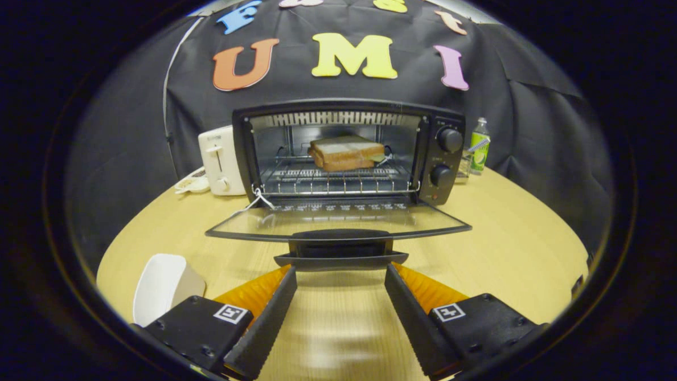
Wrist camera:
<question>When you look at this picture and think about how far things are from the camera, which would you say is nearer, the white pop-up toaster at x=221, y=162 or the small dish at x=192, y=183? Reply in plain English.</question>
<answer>The white pop-up toaster, it seems.</answer>
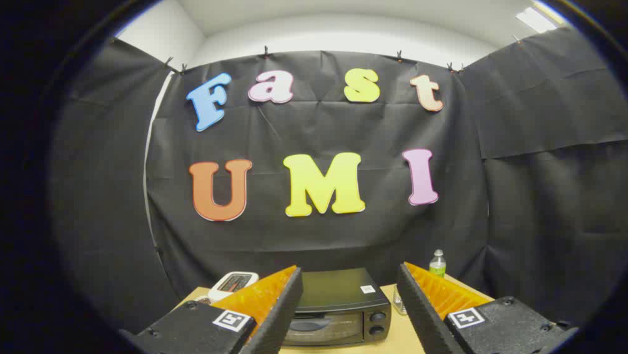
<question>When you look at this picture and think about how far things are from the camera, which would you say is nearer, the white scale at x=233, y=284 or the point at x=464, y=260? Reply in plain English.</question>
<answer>The white scale at x=233, y=284, it seems.</answer>
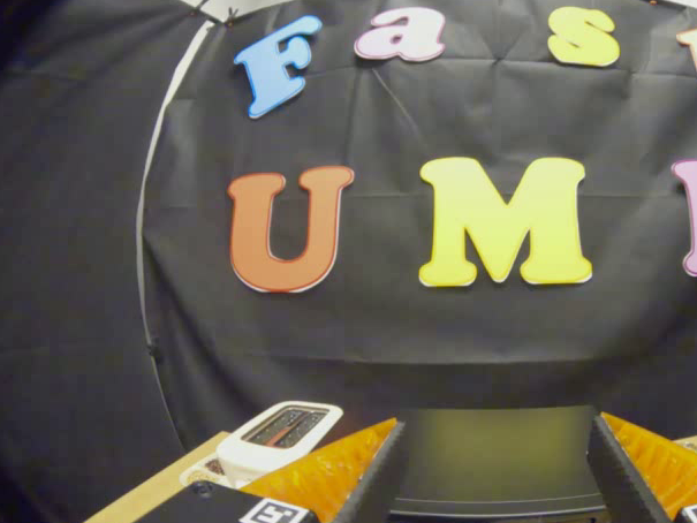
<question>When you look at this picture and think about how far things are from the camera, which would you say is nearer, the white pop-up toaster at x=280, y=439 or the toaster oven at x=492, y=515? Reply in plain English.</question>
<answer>The toaster oven, it seems.</answer>
